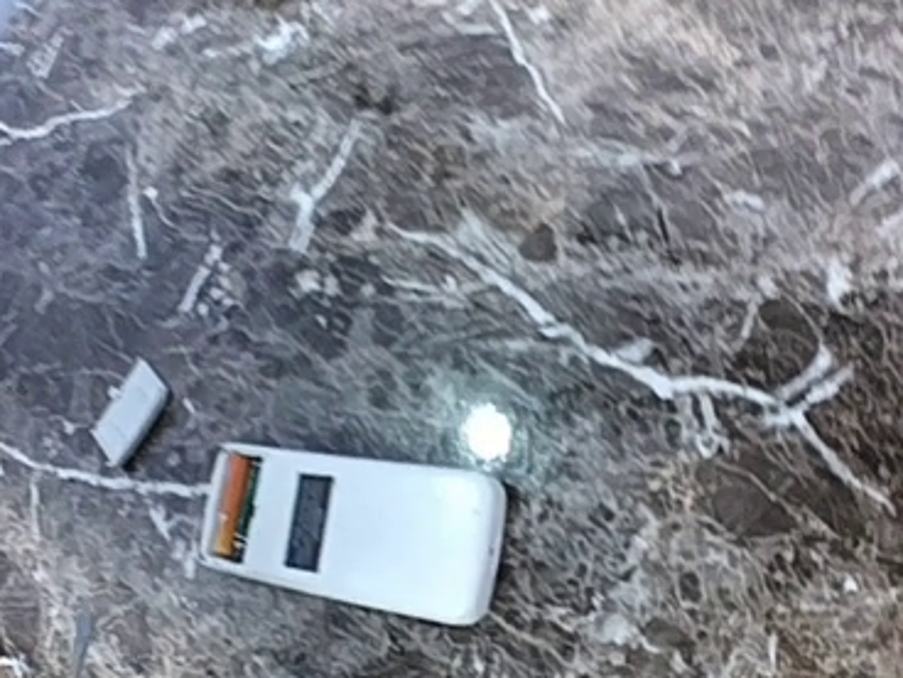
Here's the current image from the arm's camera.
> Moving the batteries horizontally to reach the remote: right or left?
right
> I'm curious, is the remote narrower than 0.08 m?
yes
